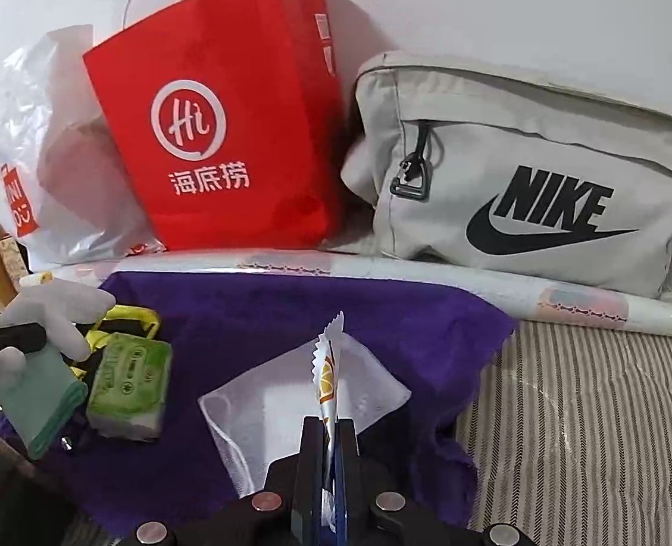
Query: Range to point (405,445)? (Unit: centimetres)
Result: 17.4 cm
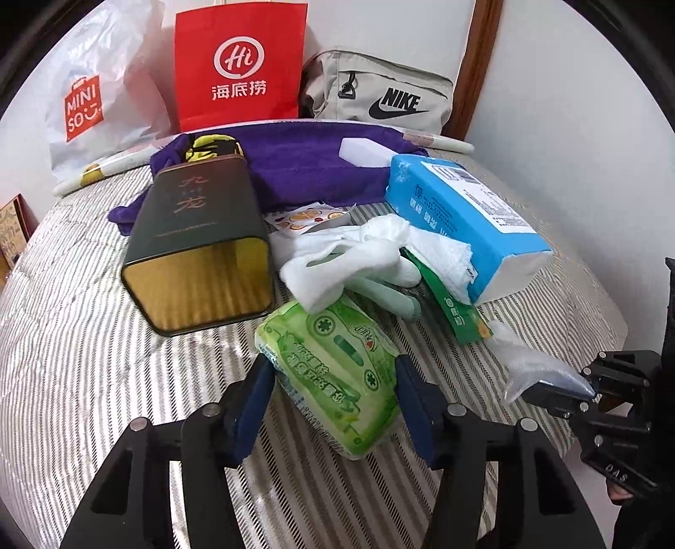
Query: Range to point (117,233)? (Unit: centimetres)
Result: 19.4 cm
